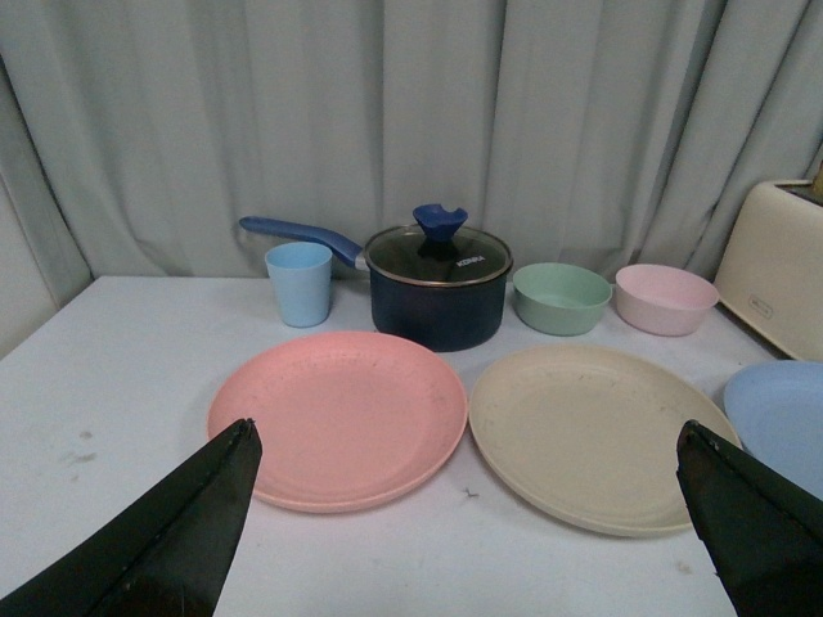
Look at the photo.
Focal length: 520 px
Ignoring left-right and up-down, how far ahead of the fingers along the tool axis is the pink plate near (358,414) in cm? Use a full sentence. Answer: The gripper's remaining advance to be level with the pink plate is 29.6 cm.
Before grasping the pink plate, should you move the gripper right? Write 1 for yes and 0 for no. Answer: 0
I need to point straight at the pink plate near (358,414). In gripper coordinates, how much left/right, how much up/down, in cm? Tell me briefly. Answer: You'd move 5.8 cm to the left and 25.3 cm down.
